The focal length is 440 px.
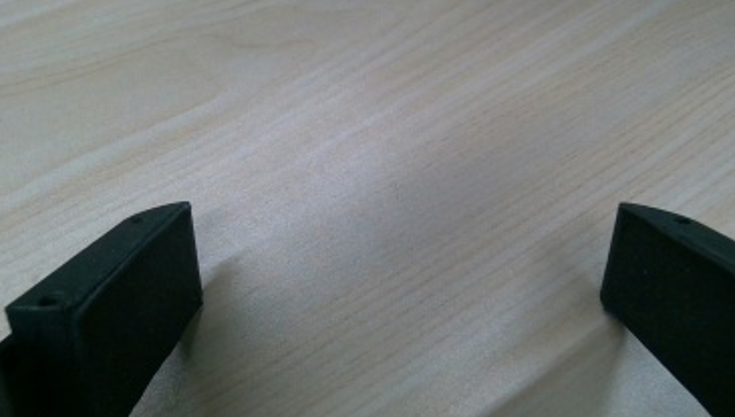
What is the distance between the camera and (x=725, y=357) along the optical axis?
6.3 cm

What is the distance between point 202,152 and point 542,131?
0.088 metres

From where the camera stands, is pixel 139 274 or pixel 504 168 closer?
pixel 139 274

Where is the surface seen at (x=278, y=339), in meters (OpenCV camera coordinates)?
(-0.018, 0.027, 0.090)

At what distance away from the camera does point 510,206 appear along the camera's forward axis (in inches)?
4.13

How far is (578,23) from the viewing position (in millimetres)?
135

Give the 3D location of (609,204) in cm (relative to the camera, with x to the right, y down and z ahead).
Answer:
(5.8, -0.1, 10.6)

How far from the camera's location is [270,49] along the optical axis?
0.416ft

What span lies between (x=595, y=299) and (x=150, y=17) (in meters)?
0.145

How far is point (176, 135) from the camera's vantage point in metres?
0.112

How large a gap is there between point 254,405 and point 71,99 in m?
0.095

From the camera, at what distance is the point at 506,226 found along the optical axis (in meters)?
0.102

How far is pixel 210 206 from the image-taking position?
103 mm

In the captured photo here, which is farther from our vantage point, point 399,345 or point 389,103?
point 389,103

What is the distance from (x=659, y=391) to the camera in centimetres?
8.7

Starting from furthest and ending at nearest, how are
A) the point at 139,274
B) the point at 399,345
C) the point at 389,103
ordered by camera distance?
1. the point at 389,103
2. the point at 399,345
3. the point at 139,274

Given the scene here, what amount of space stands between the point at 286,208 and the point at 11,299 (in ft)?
0.201

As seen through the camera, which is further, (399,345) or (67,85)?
(67,85)

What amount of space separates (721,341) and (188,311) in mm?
88

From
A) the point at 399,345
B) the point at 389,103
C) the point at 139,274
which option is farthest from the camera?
the point at 389,103

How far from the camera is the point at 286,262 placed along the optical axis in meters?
0.097

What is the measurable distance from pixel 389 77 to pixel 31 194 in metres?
0.095

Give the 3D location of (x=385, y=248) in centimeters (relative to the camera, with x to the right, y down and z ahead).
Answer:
(0.4, 0.9, 9.9)
